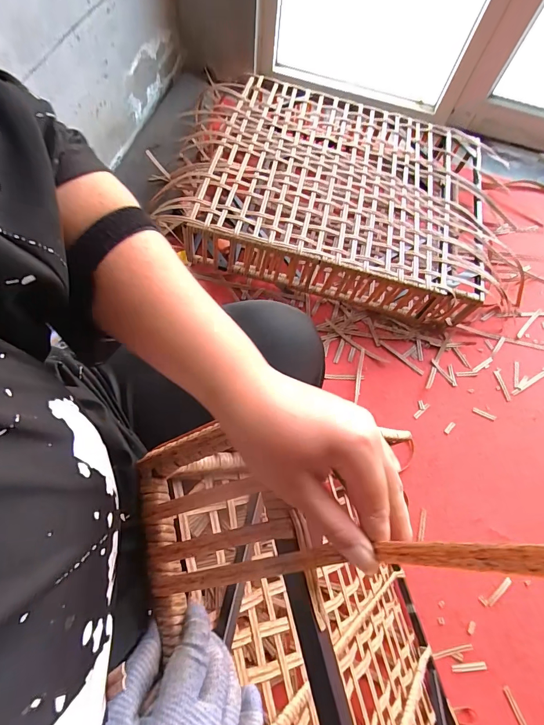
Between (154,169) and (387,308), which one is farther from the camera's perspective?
(154,169)

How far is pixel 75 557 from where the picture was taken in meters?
0.167

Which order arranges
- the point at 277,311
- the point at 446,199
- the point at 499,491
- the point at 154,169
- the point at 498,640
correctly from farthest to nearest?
the point at 154,169 → the point at 446,199 → the point at 499,491 → the point at 498,640 → the point at 277,311

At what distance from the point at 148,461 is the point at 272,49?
1.519 m

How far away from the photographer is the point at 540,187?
1.239 meters

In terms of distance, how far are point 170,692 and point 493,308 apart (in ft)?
3.654

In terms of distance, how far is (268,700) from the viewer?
0.337 meters

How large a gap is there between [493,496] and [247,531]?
0.822m

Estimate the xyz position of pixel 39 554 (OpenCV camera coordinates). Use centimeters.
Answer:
(-9.6, 7.9, 15.2)

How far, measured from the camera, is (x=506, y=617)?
2.432 feet

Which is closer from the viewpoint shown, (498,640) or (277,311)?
(277,311)

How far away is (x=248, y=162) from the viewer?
94.9cm

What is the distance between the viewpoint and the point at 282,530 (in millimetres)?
238

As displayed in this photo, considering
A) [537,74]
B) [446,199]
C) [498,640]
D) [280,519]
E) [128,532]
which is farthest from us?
[537,74]

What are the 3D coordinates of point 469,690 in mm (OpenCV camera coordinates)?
(372, 617, 693)

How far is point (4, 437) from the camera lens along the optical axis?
156mm

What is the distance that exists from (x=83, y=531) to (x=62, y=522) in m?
0.014

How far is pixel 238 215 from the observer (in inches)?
33.86

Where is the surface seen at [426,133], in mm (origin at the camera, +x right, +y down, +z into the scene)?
(451, -667, 1073)

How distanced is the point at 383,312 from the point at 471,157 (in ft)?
2.102

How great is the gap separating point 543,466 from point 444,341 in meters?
0.375

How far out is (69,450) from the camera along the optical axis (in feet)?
0.597

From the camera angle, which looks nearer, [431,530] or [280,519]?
[280,519]
